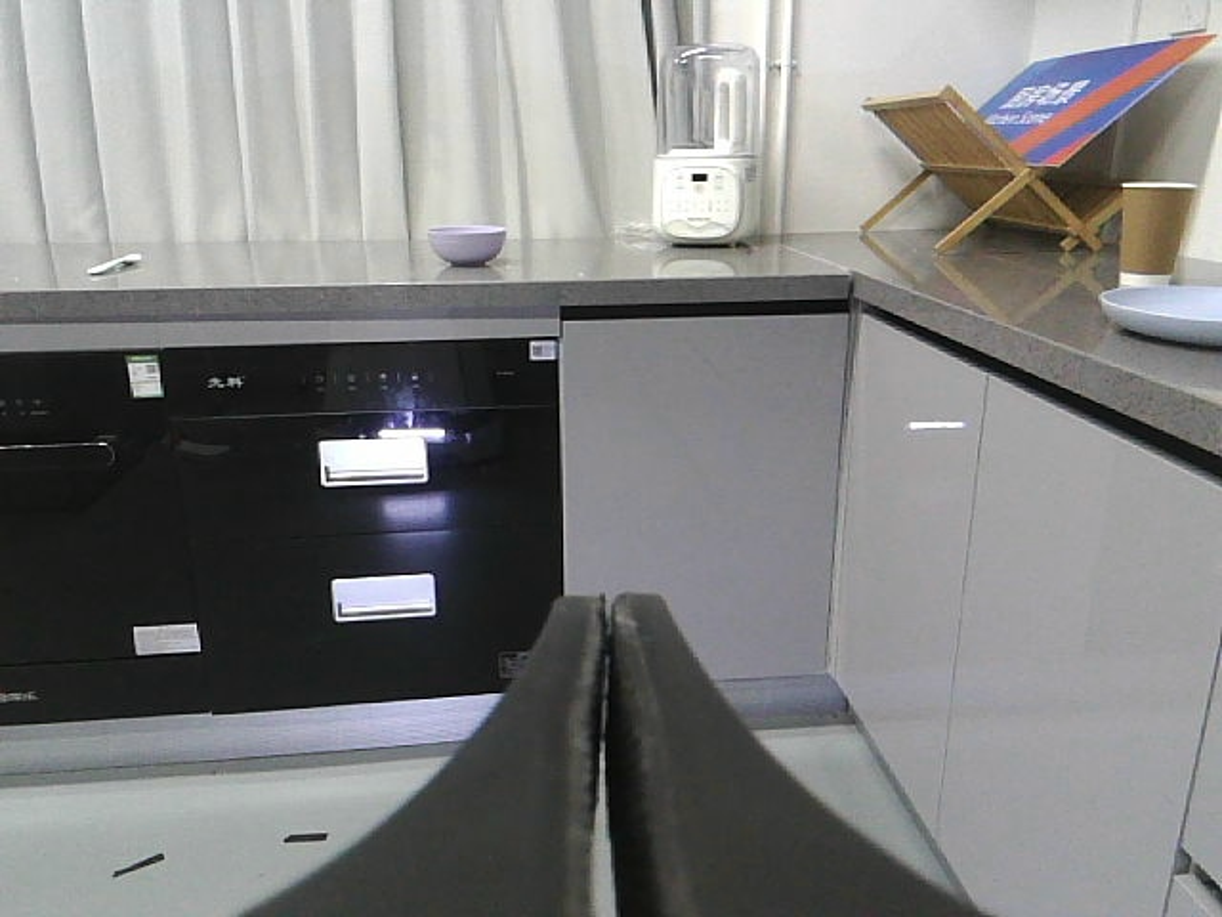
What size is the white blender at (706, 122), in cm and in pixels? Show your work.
Physical size ≈ 37.6 cm
Endpoints: (706, 44), (706, 243)
Size in pixels = 243 - 44 = 199 px
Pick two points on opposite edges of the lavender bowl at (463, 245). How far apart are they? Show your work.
Physical size ≈ 11.1 cm
Endpoints: (432, 245), (501, 245)
Size in pixels = 501 - 432 = 69 px
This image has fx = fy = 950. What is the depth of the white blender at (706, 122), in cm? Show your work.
Distance from the camera = focal length · physical size / size in pixels = 950 · 37.6 / 199 = 179.5 cm
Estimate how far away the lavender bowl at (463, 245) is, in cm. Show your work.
Distance from the camera = focal length · physical size / size in pixels = 950 · 11.1 / 69 = 152.8 cm
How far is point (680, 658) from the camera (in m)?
0.10
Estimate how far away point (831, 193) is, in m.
2.06
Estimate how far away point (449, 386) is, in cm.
146.8
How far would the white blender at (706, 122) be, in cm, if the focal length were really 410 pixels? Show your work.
Distance from the camera = focal length · physical size / size in pixels = 410 · 37.6 / 199 = 77.5 cm
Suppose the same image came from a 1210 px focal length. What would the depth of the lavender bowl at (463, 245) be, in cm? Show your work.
Distance from the camera = focal length · physical size / size in pixels = 1210 · 11.1 / 69 = 194.7 cm
